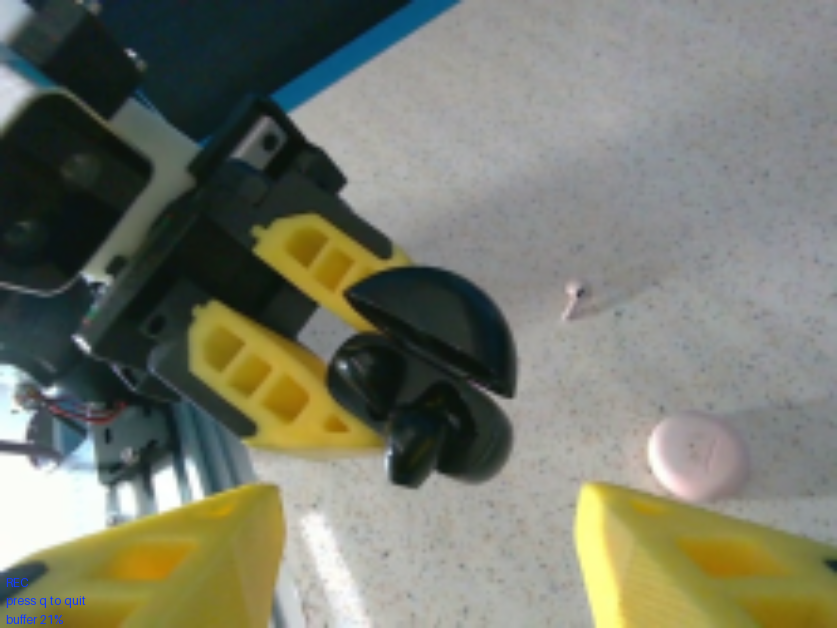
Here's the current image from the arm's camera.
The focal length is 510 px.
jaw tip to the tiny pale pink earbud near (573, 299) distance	29 centimeters
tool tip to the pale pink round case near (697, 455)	24 centimeters
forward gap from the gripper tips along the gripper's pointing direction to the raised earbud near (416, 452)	1 centimeter
